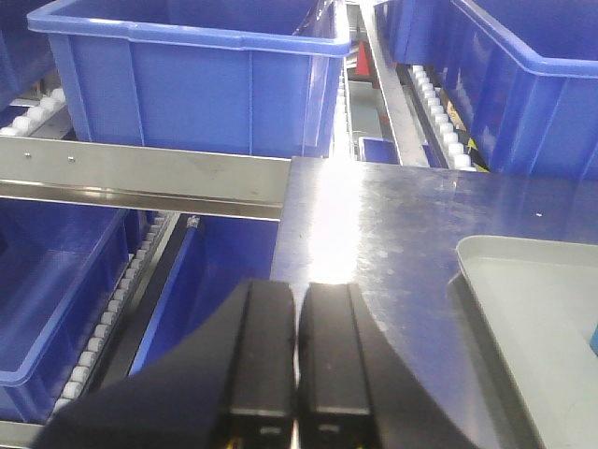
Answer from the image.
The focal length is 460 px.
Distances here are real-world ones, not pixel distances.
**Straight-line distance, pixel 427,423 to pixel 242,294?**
roughly 5.3 centimetres

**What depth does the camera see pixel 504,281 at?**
35.3 centimetres.

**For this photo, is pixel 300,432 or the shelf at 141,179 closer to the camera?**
I'd say pixel 300,432.

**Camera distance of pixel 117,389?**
Close to 7.1 centimetres.

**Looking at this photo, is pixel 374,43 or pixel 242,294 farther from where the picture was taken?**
Probably pixel 374,43.

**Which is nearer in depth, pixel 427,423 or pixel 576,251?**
Looks like pixel 427,423.

